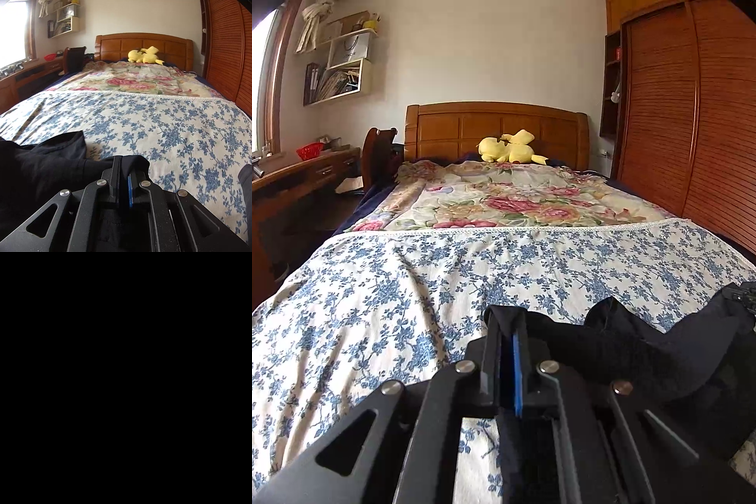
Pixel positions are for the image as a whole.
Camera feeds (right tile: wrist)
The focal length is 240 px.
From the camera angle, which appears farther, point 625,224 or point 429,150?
point 429,150

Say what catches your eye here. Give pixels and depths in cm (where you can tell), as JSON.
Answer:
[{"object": "black garment", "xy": [645, 349]}, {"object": "bed", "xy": [374, 311], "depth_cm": 37.6}]

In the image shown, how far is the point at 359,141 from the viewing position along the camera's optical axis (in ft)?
5.11

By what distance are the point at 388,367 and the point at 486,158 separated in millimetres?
1462

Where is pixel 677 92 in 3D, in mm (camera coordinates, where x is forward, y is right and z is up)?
(825, 955, 897)

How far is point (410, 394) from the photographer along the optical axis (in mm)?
65

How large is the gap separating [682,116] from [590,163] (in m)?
1.09

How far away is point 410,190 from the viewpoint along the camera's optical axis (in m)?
1.05

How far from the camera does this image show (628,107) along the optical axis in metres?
1.31

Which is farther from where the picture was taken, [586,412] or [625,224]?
[625,224]

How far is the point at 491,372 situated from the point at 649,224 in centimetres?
91.0

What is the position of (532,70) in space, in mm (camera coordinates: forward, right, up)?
(1503, 223, 1473)

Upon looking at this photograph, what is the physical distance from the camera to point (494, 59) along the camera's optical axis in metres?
1.43

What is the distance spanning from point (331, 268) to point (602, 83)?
2.30 meters

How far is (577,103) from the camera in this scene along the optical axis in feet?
5.51

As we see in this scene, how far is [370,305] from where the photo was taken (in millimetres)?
387

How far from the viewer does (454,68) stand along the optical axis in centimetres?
142.1

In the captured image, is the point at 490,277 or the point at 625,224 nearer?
the point at 490,277
